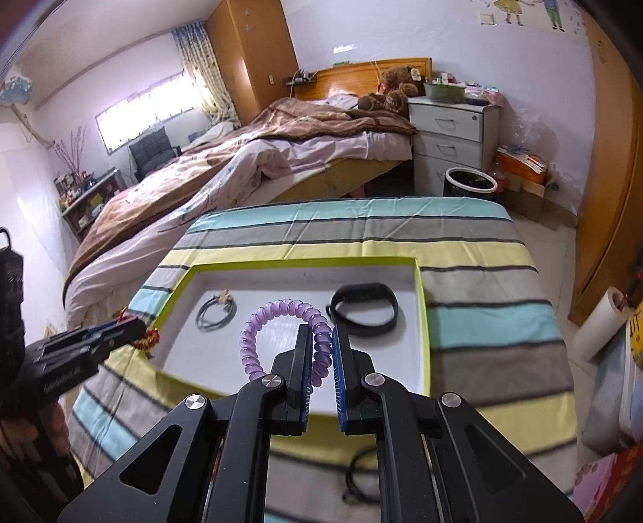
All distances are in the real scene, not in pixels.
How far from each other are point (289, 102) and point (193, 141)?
4.127ft

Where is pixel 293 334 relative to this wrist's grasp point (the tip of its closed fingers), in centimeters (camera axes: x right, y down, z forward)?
(-2.6, 2.5, 10.3)

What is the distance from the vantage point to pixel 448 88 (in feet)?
2.564

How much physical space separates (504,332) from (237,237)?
0.391m

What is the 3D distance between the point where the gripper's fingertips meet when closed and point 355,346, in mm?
91

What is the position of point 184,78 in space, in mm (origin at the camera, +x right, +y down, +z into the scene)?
(-1548, -2193, 1865)

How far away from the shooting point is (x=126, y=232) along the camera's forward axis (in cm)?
65.7

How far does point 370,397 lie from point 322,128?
1.130 meters

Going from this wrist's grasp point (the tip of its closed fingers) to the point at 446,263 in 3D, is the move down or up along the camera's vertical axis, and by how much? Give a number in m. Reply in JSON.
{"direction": "up", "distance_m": 0.044}

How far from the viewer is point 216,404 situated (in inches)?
2.73

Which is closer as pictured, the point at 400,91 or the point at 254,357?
the point at 254,357

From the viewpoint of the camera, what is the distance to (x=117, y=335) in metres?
0.140

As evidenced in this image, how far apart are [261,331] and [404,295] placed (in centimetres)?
14.8

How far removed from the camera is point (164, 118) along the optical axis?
200.8 centimetres

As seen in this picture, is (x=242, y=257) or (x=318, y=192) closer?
(x=242, y=257)

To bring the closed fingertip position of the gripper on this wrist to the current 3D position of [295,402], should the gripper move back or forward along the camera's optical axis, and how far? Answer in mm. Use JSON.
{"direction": "back", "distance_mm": 58}

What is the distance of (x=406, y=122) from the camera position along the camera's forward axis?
1038 millimetres

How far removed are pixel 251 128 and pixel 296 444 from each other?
88.59 inches

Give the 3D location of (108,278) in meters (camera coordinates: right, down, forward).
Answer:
(-0.628, 0.025, 0.536)

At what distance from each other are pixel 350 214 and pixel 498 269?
0.735 ft

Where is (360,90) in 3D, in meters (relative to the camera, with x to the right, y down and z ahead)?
(0.310, -1.366, 1.509)

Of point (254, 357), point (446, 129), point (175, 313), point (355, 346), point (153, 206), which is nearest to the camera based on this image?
point (254, 357)

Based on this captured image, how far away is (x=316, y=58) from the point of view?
66.49 inches

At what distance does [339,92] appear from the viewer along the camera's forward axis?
1.660m

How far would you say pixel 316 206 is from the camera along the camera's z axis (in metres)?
0.401

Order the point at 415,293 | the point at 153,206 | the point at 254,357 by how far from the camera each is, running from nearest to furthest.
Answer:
1. the point at 254,357
2. the point at 415,293
3. the point at 153,206

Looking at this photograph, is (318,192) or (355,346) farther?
(318,192)
